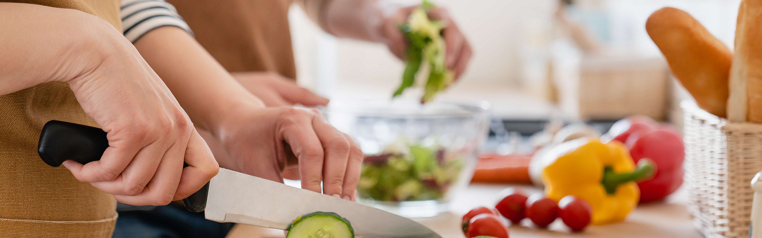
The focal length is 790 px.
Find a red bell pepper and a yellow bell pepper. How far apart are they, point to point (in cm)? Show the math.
Red bell pepper: at (655, 150), depth ≈ 84.9 cm
Yellow bell pepper: at (597, 177), depth ≈ 79.9 cm
Gap across the image ≈ 8.0 cm
Depth gap = 84.9 - 79.9 = 5.0 cm
Total distance = √(gap across the image² + depth gap²) = √(8.0² + 5.0²) = 9.4 cm
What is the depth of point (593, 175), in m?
0.798
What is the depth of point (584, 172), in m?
0.796
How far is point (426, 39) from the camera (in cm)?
84.4
